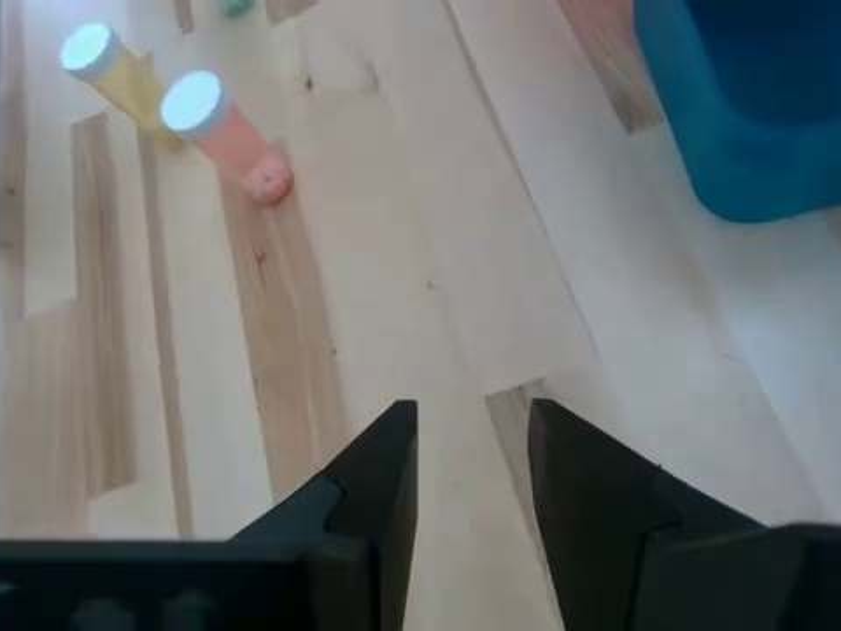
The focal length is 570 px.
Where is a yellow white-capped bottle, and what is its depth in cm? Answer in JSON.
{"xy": [100, 62], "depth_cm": 24.0}
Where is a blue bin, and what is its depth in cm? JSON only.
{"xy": [813, 86], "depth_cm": 21.0}
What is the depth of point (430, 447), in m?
0.21
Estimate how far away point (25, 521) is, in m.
0.25
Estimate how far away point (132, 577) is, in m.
0.04
